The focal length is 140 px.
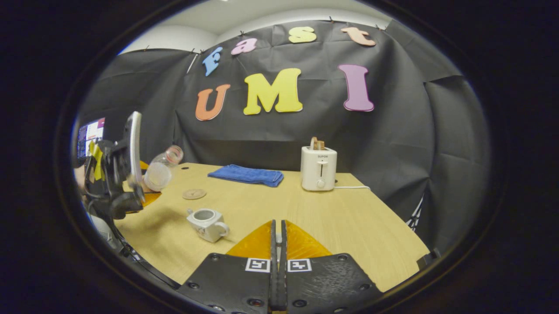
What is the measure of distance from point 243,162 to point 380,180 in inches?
30.89

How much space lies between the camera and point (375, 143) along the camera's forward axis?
56.4cm

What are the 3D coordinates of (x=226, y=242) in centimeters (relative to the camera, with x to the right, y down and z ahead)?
(-11.2, 18.8, 22.1)

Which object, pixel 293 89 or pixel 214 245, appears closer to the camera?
pixel 214 245

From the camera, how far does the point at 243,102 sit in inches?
29.89

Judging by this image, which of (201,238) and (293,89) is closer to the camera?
(201,238)

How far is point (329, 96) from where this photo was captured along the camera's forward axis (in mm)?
583

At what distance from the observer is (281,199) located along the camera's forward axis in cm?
44.7

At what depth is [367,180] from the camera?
61.6 centimetres

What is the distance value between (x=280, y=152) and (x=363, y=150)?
43.6 cm

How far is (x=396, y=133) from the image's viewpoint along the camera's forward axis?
0.499 meters

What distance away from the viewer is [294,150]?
0.725 m

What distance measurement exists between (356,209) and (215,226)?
1.215ft

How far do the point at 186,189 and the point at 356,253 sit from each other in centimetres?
59.6

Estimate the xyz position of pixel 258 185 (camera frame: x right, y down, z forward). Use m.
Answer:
(-0.097, 0.116, 0.570)

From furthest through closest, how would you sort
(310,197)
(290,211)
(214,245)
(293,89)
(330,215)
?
1. (293,89)
2. (310,197)
3. (290,211)
4. (330,215)
5. (214,245)

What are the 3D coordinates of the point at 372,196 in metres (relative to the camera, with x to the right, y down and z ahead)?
(0.336, 0.147, 0.417)

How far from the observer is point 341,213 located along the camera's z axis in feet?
1.086

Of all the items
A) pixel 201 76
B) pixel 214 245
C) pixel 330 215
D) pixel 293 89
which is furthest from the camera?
pixel 201 76

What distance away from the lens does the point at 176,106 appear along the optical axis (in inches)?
34.63

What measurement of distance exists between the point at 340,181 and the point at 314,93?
50.7 cm

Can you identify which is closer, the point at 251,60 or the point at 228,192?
the point at 228,192

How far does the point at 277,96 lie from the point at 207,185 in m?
0.622
